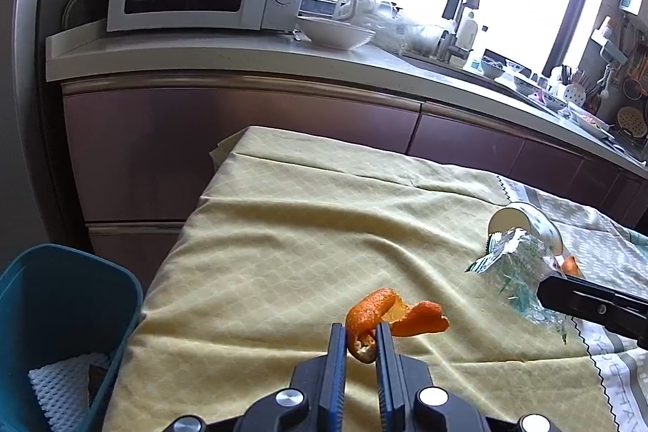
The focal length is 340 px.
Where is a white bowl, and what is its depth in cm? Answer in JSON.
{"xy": [326, 32], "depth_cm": 61.5}
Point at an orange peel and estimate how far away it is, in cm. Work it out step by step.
Position in the image: (383, 305)
Opposite edges: (378, 290), (399, 336)
Apparent size = √((399 - 378)² + (336 - 290)²) = 51 px
Actual size ≈ 2.2 cm
Depth = focal length × actual size / apparent size = 340 × 2.2 / 51 = 14.7 cm
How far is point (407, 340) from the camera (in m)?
0.217
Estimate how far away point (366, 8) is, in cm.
89.4
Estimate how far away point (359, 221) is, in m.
0.299
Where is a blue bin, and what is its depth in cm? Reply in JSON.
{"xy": [87, 310], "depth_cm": 27.6}
